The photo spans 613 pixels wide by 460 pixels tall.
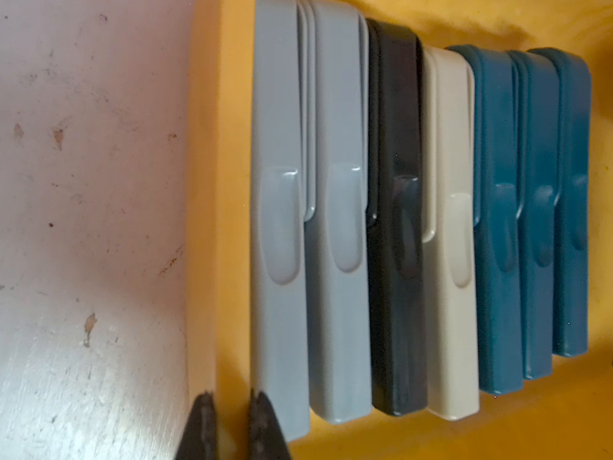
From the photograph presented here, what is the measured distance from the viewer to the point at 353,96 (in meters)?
0.149

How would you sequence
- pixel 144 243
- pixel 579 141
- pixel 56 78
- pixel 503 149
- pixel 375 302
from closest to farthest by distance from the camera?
pixel 56 78 → pixel 144 243 → pixel 375 302 → pixel 503 149 → pixel 579 141

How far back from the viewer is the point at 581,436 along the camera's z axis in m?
0.259

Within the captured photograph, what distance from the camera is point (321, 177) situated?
14.4 centimetres

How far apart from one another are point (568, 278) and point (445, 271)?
0.089m

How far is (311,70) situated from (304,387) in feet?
0.334

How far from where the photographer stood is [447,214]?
178 mm

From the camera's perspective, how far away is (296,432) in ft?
0.474

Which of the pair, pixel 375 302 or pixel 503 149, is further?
pixel 503 149

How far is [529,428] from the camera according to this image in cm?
25.5

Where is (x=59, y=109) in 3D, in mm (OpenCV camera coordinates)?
(-81, -37, 118)

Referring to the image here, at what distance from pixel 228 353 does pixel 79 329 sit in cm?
7.5

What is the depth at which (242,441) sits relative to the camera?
0.294 feet

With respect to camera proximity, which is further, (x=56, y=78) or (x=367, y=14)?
(x=367, y=14)

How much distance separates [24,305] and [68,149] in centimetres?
5.0

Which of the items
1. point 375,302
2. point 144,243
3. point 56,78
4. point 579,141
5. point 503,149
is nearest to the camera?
point 56,78

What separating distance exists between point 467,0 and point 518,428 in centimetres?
20.8

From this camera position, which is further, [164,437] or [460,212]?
[460,212]

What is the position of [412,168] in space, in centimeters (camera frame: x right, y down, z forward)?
(3.9, -2.3, 16.8)

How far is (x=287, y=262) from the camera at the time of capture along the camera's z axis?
0.137m

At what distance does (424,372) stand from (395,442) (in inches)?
2.23

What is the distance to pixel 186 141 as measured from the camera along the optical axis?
14.5 cm

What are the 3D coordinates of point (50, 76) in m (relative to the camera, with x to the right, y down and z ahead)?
(-0.083, -0.047, 0.115)
